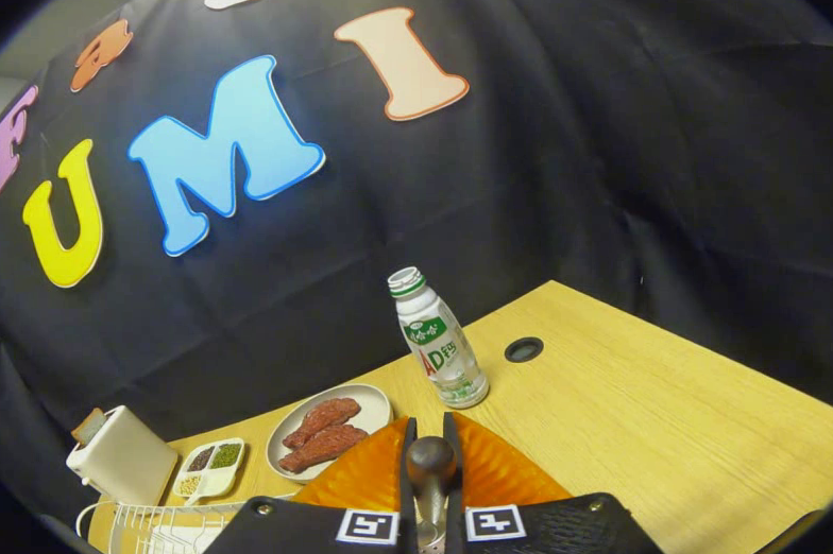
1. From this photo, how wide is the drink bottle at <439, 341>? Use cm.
5.9 cm
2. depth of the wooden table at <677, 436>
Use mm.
212 mm
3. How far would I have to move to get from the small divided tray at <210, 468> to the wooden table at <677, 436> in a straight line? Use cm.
63.1 cm
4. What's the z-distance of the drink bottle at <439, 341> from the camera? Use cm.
35.3 cm
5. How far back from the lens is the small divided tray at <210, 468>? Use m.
0.398 m
